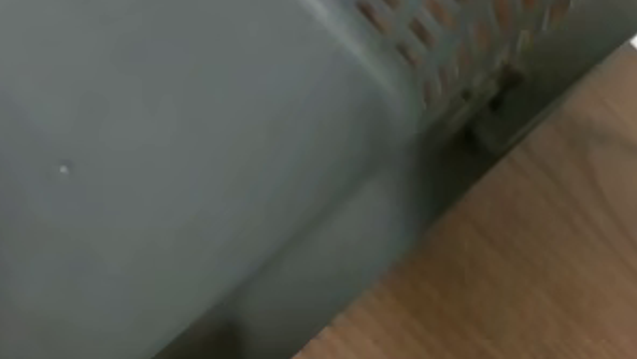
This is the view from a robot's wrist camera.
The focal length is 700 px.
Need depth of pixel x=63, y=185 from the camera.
37.9 cm
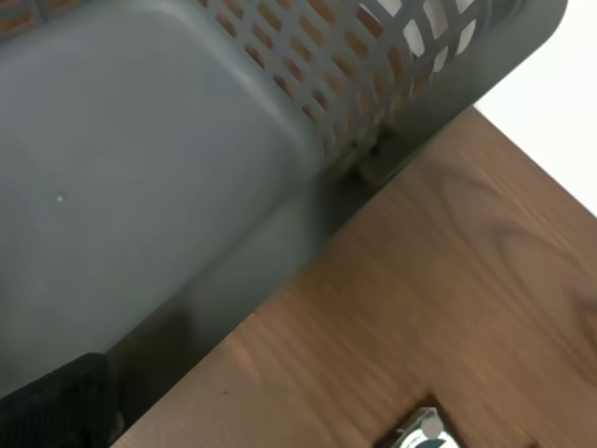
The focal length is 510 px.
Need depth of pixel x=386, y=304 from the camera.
44.0 cm
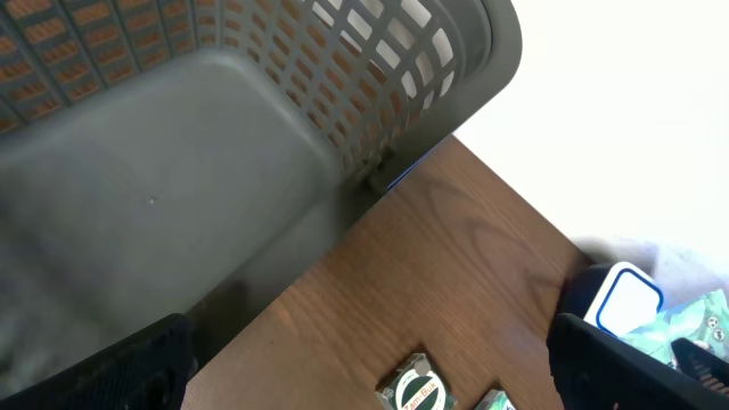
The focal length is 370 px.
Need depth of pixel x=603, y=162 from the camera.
44.4 cm
